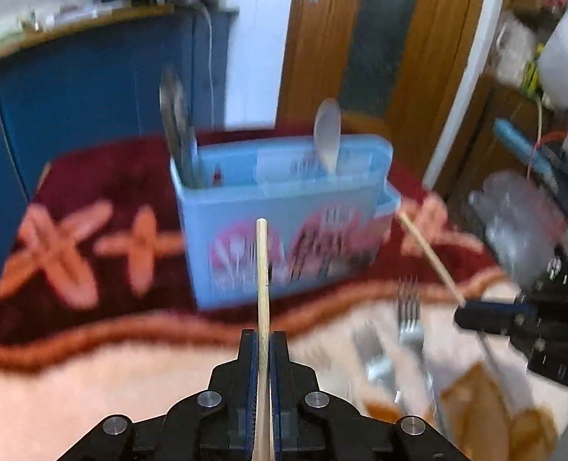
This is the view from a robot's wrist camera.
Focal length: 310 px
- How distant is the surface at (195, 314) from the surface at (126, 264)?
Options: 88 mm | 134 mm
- 88 mm
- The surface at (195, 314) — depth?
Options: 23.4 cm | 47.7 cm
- 23.4 cm
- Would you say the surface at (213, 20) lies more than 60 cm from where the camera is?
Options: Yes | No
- Yes
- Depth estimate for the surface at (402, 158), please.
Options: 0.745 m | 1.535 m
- 1.535 m
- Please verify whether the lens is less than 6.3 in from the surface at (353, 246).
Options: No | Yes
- No
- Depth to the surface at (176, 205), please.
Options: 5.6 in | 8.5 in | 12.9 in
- 12.9 in
